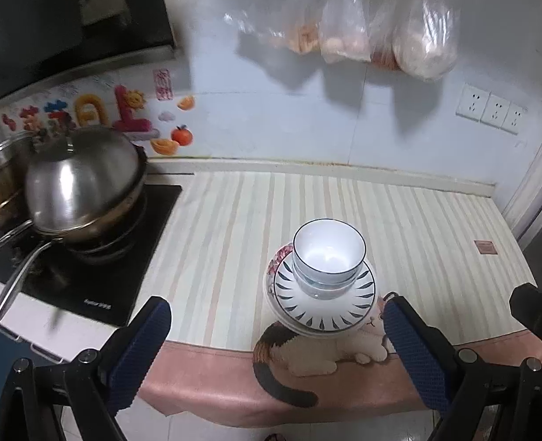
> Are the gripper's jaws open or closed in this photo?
The gripper is open, with its two dark fingers spread wide apart.
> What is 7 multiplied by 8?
Fifty-six
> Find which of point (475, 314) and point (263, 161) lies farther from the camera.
point (263, 161)
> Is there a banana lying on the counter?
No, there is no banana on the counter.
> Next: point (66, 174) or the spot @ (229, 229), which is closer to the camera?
point (66, 174)
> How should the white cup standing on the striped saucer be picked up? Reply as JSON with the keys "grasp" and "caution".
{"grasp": "close the fingers gently around the sides of the cup and lift straight up", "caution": "avoid squeezing hard or knocking the saucer beneath it"}
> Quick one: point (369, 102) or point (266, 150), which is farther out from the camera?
point (266, 150)
